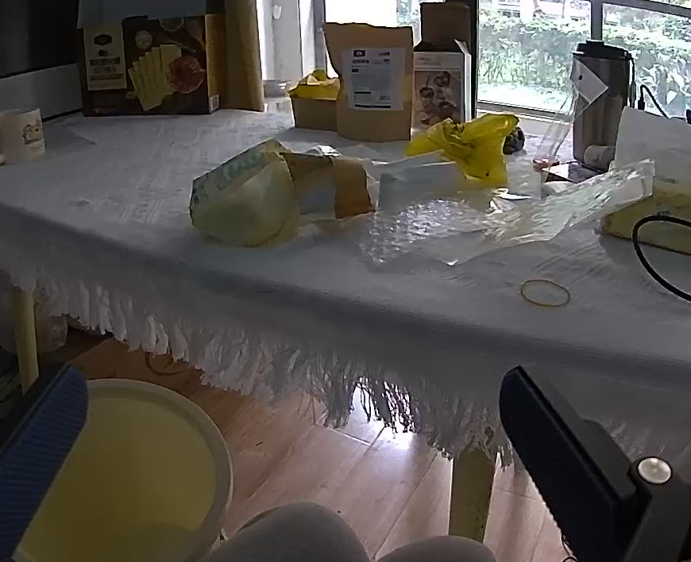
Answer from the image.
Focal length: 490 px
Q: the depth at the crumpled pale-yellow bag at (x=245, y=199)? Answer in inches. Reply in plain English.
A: It's about 15.3 in away.
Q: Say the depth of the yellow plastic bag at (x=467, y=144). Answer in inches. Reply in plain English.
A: It's roughly 20.3 in from the lens.
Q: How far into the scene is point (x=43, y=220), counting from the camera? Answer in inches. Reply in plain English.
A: The camera is 18.6 in from point (x=43, y=220).
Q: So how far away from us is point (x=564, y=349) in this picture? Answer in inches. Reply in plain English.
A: The camera is 11.0 in from point (x=564, y=349).
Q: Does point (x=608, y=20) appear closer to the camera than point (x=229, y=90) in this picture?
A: No.
